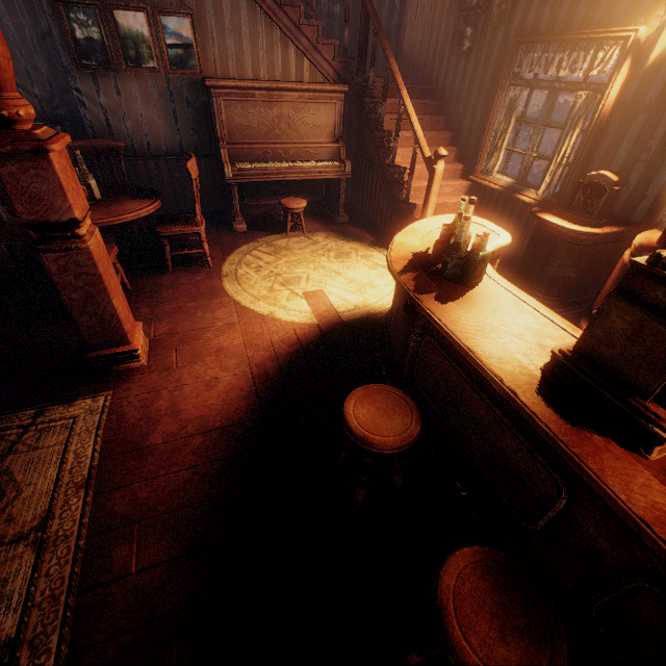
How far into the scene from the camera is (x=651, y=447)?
1201mm

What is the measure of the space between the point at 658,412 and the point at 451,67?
605cm

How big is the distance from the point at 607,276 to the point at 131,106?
640 centimetres

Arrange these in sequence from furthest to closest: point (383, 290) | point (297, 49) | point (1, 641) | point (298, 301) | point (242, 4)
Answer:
point (297, 49)
point (242, 4)
point (383, 290)
point (298, 301)
point (1, 641)

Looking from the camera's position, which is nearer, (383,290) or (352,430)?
(352,430)

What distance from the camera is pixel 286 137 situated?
199 inches

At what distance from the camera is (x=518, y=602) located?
3.58 feet

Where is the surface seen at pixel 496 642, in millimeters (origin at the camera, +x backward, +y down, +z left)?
(-1011, 940, -497)

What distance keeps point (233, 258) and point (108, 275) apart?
207 centimetres

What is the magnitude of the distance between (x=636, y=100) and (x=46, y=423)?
18.7ft

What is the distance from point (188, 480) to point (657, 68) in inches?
201

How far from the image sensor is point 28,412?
7.77ft

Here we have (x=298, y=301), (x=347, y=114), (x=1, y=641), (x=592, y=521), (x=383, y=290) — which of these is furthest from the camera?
(x=347, y=114)

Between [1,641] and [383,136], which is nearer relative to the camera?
[1,641]

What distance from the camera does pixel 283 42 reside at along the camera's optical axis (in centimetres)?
481

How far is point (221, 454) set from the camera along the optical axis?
2211mm

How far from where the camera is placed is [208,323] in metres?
3.31

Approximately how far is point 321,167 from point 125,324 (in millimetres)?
3791

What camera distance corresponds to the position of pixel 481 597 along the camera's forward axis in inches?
43.1

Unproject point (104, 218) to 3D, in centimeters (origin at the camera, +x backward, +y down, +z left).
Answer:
(-320, -110, 219)

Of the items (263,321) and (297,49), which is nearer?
(263,321)

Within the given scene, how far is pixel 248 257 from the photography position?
4426mm

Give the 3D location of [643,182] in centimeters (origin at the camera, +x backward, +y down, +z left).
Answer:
(-323, -146, -301)
